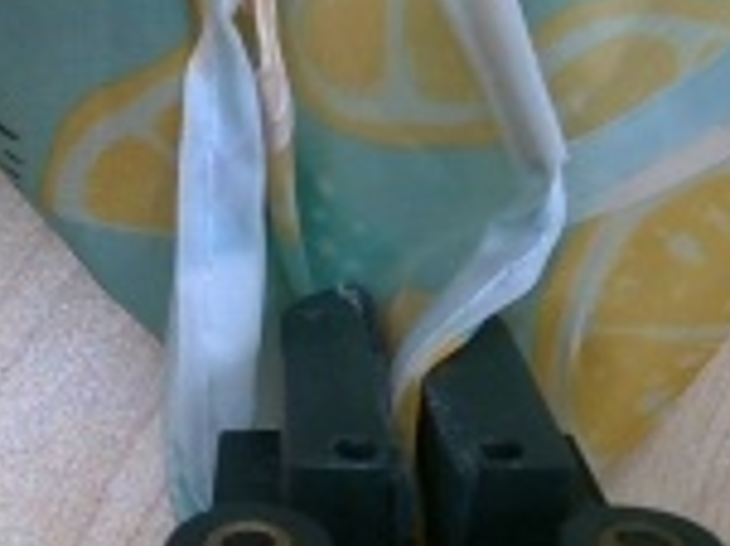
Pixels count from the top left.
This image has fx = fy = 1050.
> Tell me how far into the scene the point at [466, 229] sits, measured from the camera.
3.8 inches
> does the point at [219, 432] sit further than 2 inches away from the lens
yes
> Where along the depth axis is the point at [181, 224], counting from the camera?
3.6 inches
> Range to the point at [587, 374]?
3.9 inches
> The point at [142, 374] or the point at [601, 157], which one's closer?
the point at [601, 157]
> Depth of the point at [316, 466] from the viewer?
3.0 inches
